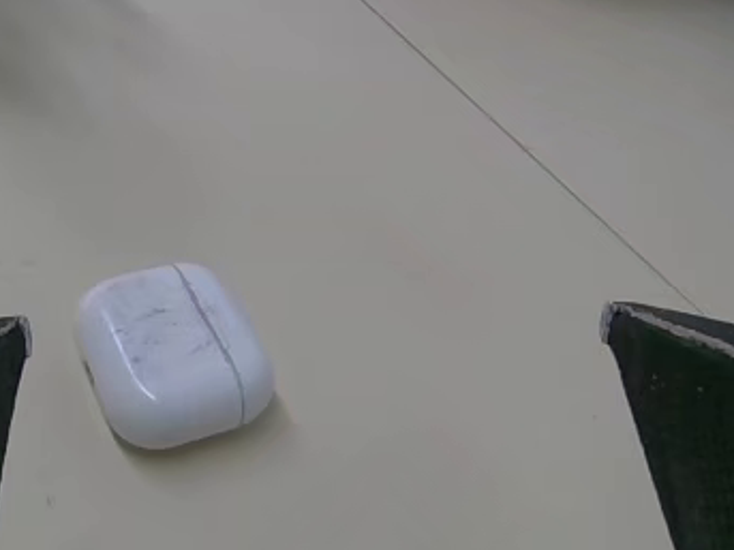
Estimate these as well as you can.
Input: Next: the spot at (296, 441) or the spot at (516, 193), which is closer to the camera? Answer in a sentence.
Output: That would be the spot at (296, 441).
Input: Tell me the distance between the spot at (578, 176) and the spot at (345, 345). Give it in meters. Tell me briefly.
Output: Around 0.155 meters, point to point.
Input: Checking: how far is the spot at (615, 324) from my camera right now (meters)? Tell me briefly.
Output: Close to 0.106 meters.
Input: Work out which of the spot at (345, 345) and the spot at (578, 176) is closer to the camera. Answer in a sentence.
Output: It's the spot at (345, 345).
Input: From this vantage point, how far off is the spot at (251, 484) (meters)? Answer in a sentence.
Output: The spot at (251, 484) sits about 0.210 meters away.
Input: distance from camera to the spot at (22, 217) (meters)? Tell me briefly.
Output: About 0.253 meters.
